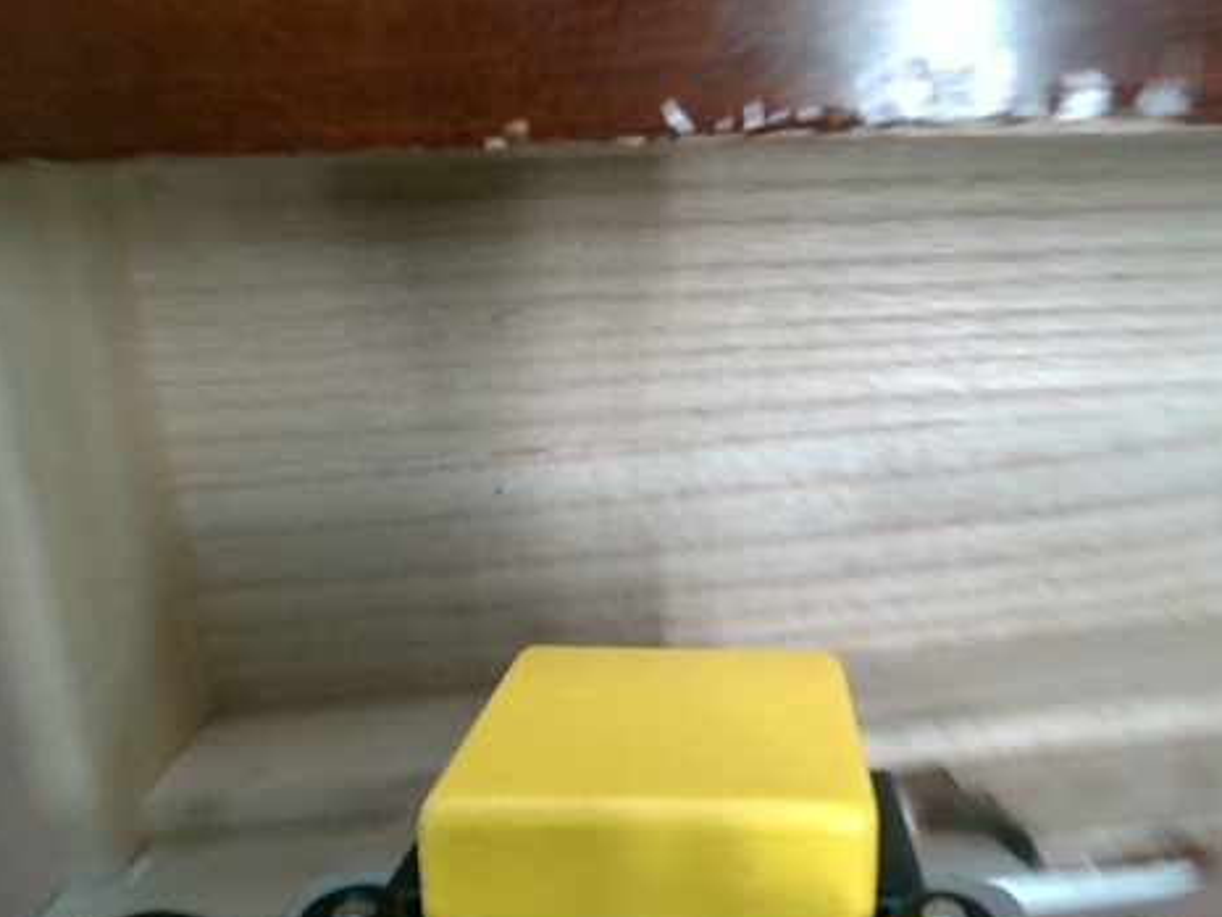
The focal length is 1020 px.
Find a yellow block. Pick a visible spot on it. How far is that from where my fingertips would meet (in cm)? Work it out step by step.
Where the fingertips would meet: at (683, 826), depth ~ 16.4 cm
Yellow block: at (642, 847), depth ~ 11.4 cm
Forward = object depth - fingertip depth = 11.4 - 16.4 = -5.0 cm
Right of the fingertips ~ -0.1 cm
Down from the fingertips ~ -1.6 cm
Distance = sqrt(forward**2 + right**2 + down**2) = sqrt((-5.0)**2 + (-0.1)**2 + (-1.6)**2) = 5.3 cm
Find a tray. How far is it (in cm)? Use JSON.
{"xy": [797, 424], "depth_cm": 23.4}
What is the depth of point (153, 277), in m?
0.21
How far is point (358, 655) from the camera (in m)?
0.23
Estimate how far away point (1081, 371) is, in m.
0.24
